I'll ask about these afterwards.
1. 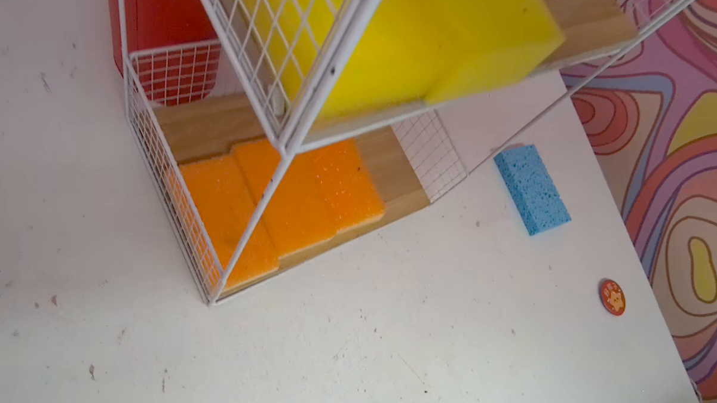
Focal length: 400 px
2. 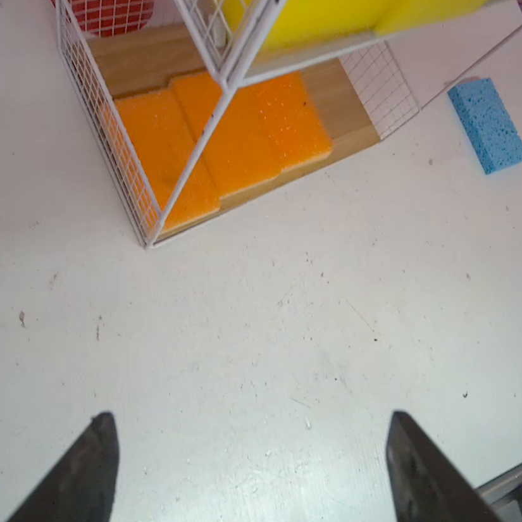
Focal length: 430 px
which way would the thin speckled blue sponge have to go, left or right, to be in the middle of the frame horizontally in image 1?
left

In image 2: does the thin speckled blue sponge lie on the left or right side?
right

